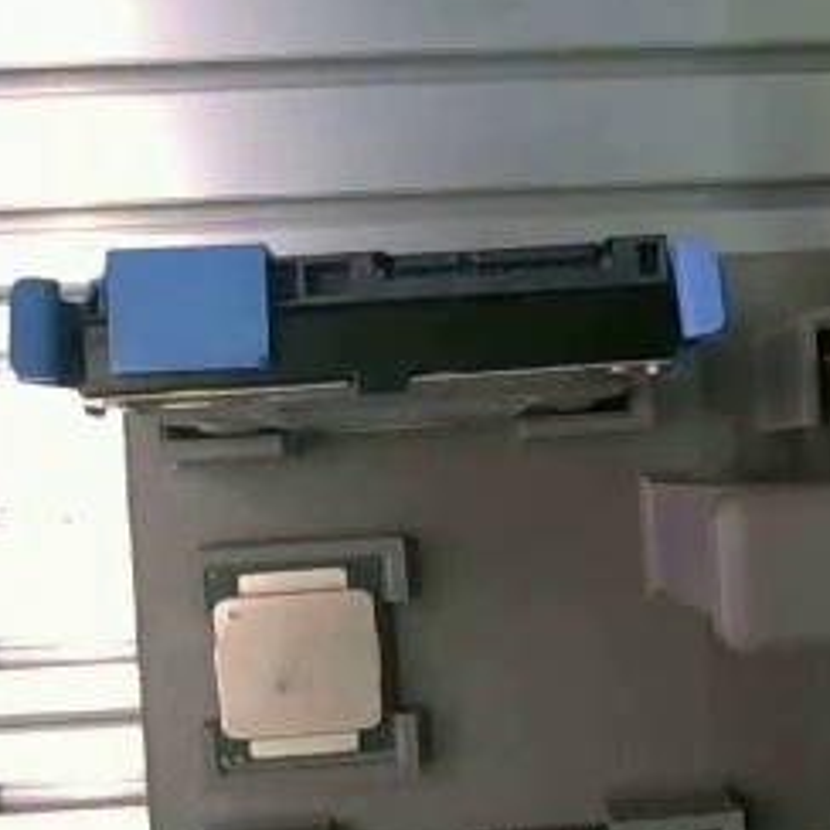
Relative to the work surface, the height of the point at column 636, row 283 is 15.6 centimeters.
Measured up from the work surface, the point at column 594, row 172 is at 0.0 centimeters.
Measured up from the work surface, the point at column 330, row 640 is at 2.2 centimeters.
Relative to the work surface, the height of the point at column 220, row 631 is 2.2 centimeters.
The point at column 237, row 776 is 1.7 centimeters above the work surface.
